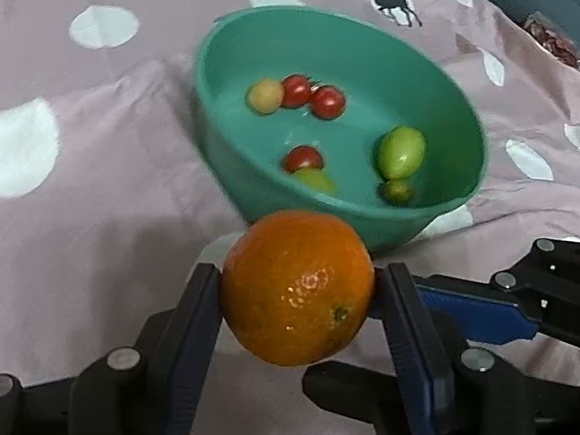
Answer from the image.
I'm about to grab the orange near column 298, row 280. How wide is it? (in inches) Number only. 1.5
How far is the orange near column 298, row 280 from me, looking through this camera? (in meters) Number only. 0.103
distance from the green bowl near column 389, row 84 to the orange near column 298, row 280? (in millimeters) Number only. 299
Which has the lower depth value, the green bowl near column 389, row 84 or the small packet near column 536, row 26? green bowl
